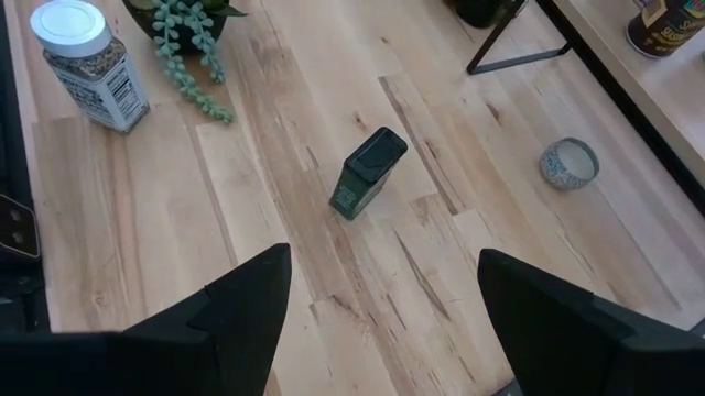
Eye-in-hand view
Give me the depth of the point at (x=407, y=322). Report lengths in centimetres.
~32.7 cm
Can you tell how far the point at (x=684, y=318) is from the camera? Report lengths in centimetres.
~40.0 cm
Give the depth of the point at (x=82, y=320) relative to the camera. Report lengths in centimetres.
~27.1 cm
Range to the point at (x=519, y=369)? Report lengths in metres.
~0.086 m
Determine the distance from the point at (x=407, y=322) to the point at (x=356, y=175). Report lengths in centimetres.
~14.6 cm
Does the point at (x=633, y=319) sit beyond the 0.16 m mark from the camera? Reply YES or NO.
NO
